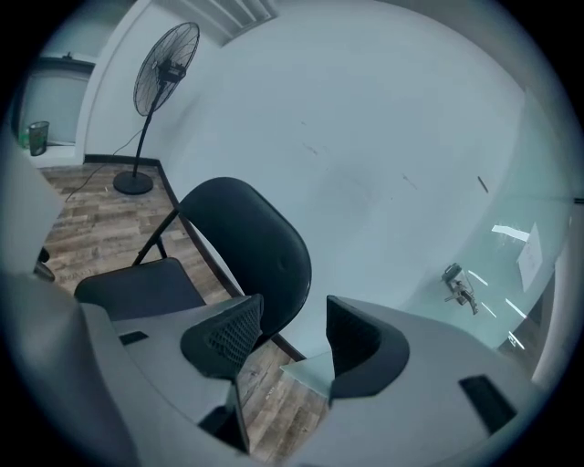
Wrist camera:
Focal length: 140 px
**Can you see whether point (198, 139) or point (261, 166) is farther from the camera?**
Point (198, 139)

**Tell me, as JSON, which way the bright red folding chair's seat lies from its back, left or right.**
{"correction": "The folding chair is black, not bright red.", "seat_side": "left"}

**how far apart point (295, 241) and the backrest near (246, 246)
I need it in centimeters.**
11.3 centimetres

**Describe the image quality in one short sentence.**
The image is slightly soft with a cool bluish tint, strong fisheye distortion and dark corners.

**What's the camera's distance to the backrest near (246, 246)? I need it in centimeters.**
31.0 centimetres

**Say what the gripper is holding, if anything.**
Nothing; the jaws are empty.

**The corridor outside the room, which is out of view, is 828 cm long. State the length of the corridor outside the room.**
828 cm

